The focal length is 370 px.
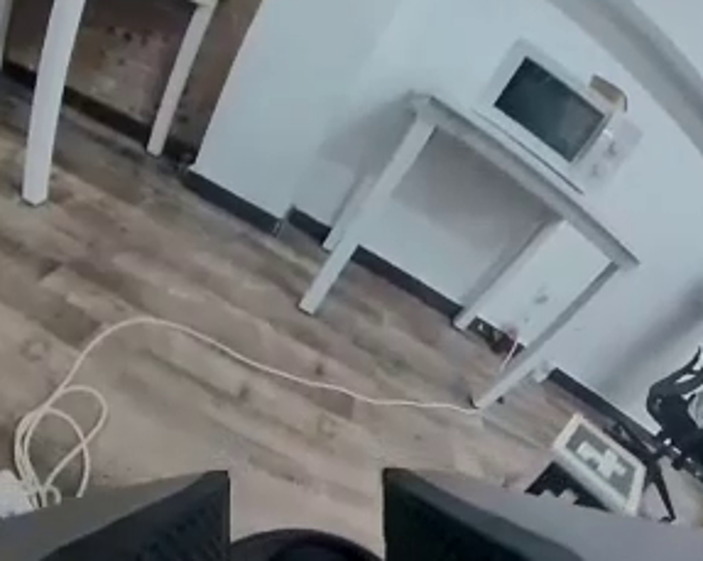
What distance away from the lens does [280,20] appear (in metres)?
1.064

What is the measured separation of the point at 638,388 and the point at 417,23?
7.323 ft

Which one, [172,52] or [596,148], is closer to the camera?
[596,148]

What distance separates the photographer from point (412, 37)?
47.98 inches

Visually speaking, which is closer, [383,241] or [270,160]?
[270,160]

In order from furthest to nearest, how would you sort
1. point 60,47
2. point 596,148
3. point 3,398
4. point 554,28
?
point 554,28 → point 596,148 → point 60,47 → point 3,398

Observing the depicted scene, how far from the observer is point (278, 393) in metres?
0.856

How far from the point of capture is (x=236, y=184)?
135.1cm

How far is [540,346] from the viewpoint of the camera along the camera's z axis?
3.746 ft

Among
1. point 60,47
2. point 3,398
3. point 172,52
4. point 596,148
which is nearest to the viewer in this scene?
point 3,398

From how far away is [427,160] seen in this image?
143.1 centimetres

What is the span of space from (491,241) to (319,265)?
2.451 ft

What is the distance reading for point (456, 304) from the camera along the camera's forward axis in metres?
1.724

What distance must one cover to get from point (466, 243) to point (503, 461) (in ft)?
2.901

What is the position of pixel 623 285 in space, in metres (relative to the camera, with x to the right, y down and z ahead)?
(1.319, 0.015, 1.608)

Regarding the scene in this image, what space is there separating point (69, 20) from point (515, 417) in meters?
1.918

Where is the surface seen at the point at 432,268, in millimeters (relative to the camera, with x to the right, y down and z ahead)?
(363, -56, 1651)

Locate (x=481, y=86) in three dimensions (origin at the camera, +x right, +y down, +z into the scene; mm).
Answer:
(496, -722, 1282)

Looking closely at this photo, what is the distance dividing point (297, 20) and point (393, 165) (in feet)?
2.075

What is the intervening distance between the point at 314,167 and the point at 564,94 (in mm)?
938

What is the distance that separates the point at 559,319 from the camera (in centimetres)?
112.7

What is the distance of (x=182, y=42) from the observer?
1217 mm

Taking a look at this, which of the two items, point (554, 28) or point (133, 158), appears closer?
point (554, 28)
